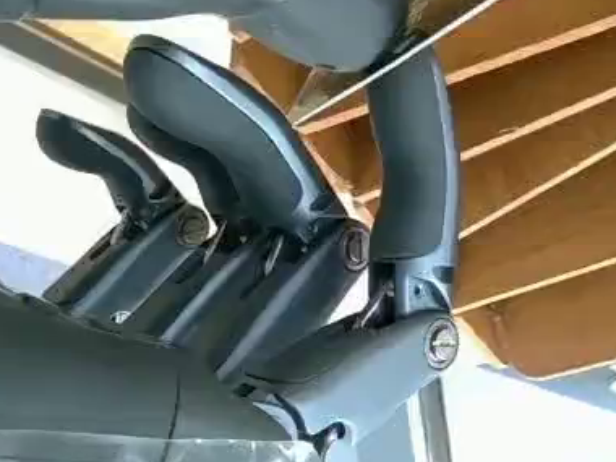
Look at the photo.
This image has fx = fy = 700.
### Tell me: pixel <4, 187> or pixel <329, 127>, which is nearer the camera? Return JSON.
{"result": "pixel <329, 127>"}

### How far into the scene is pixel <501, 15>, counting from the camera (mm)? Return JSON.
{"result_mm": 157}

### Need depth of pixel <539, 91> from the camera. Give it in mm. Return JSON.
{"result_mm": 164}

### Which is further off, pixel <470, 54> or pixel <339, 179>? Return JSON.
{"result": "pixel <339, 179>"}

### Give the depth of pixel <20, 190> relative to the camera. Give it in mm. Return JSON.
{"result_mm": 313}

